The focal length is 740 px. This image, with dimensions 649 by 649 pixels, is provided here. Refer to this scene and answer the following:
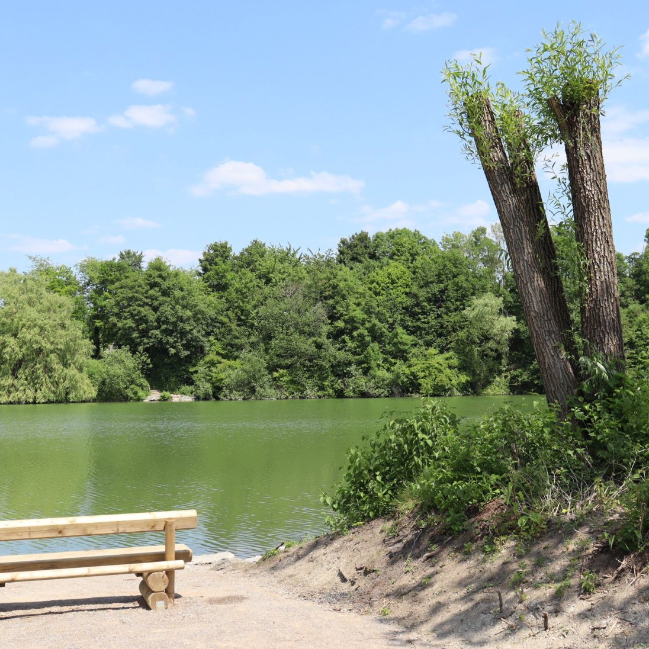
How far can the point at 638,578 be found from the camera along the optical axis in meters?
4.38

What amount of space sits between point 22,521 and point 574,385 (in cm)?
431

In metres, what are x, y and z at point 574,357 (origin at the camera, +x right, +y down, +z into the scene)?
(2.03, 0.27, 6.06)

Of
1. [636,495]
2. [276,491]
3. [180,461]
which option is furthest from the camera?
[180,461]

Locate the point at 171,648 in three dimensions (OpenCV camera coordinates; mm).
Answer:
(-888, 1881, 4308)

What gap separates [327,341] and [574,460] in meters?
46.4

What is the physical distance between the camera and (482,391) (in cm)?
5033

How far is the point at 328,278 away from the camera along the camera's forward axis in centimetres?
5572

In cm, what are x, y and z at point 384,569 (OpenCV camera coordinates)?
(48, 195, 590)

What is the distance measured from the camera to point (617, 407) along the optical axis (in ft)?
18.3

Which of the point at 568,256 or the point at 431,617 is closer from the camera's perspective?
the point at 431,617

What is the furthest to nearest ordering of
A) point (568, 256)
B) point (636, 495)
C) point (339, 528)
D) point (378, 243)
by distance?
point (378, 243) > point (339, 528) > point (568, 256) > point (636, 495)

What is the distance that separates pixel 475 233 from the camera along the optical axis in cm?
6761

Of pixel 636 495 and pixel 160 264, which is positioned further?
pixel 160 264

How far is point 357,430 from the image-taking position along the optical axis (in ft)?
79.6

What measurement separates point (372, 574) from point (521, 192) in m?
3.40

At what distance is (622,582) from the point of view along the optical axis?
442 centimetres

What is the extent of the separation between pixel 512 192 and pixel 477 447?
2174mm

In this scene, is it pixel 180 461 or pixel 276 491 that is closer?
pixel 276 491

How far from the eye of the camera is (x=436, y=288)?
55449mm

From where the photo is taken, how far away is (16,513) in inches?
479

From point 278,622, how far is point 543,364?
9.63 feet

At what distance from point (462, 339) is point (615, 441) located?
46436 mm
